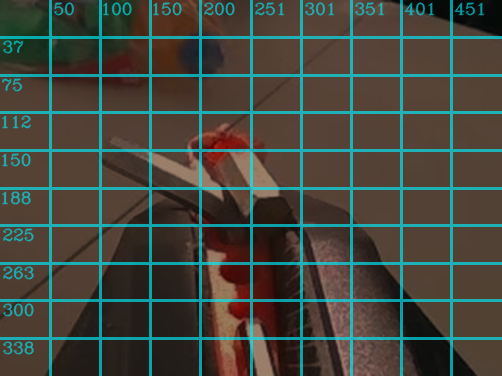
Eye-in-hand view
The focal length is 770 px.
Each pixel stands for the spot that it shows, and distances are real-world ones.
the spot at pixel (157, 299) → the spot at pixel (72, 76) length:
45.4 centimetres.
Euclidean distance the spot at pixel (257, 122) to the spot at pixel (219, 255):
41.6 centimetres.
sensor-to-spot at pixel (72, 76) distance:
50.0 centimetres.
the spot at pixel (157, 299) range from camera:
6.8 centimetres.
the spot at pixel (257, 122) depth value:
49.7 centimetres.
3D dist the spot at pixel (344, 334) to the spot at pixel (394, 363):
0.5 centimetres.
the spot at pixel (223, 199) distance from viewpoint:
8.7 centimetres.
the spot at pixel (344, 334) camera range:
6.8 centimetres.
